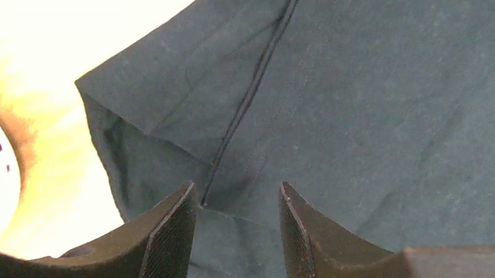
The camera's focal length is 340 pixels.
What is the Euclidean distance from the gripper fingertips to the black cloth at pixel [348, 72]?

7.8 cm.

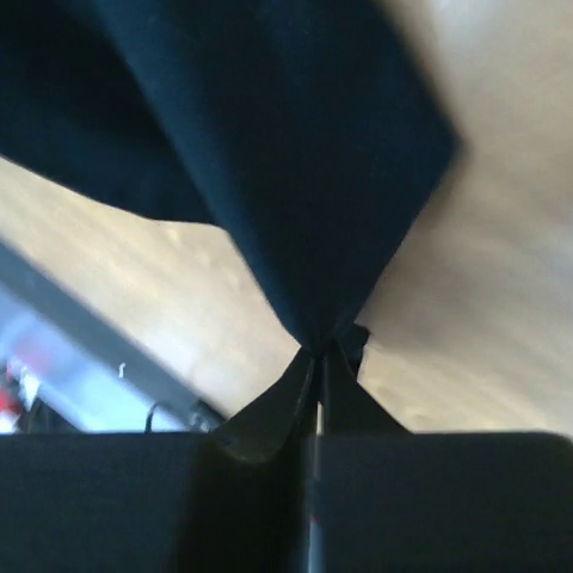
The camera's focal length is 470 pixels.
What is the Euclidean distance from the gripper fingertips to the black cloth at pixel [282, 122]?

7.1 cm.

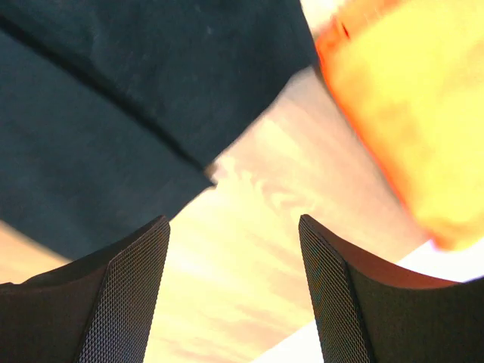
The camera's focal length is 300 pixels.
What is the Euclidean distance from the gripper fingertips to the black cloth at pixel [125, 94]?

10.6 cm.

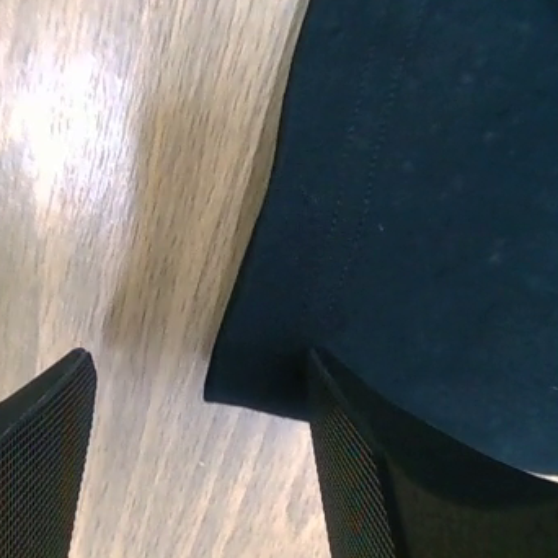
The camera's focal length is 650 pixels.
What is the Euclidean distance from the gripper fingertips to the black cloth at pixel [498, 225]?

7.5 cm.

